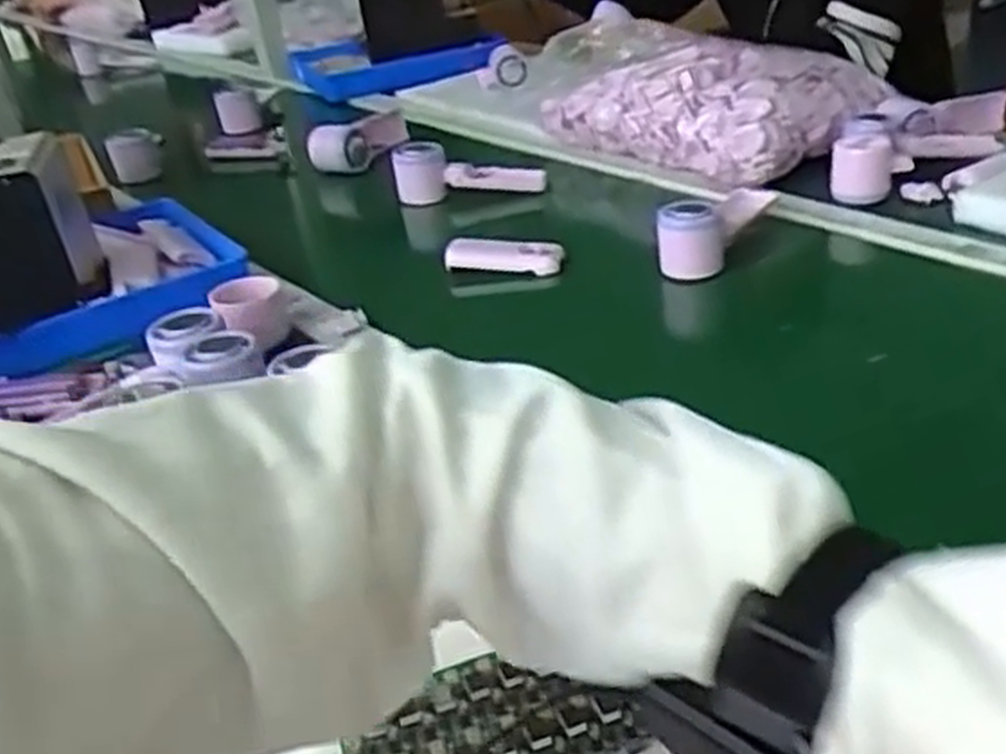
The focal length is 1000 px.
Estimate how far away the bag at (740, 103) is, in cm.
119.4
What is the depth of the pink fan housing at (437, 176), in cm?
111.7
